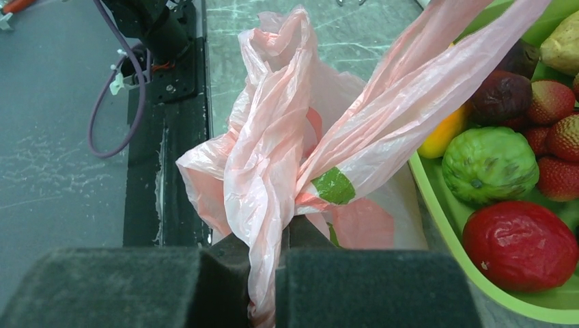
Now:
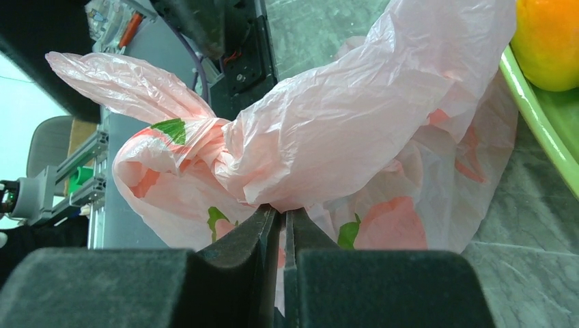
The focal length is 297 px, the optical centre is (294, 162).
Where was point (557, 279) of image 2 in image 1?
hidden
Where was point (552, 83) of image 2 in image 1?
[425, 151]
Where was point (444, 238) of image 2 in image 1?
hidden
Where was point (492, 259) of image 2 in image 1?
hidden
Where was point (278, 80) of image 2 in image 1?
[210, 102]
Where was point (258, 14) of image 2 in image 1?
[198, 35]
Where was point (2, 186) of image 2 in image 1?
out of view
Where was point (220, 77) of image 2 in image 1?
[145, 82]
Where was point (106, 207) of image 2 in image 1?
out of view
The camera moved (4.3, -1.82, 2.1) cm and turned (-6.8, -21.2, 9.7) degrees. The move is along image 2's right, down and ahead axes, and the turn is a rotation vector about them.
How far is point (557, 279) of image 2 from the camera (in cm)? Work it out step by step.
In image 1: hidden, so can't triangulate
Estimated depth ≈ 20.7 cm
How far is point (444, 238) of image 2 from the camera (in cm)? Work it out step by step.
In image 1: hidden, so can't triangulate
Estimated depth ≈ 24.4 cm
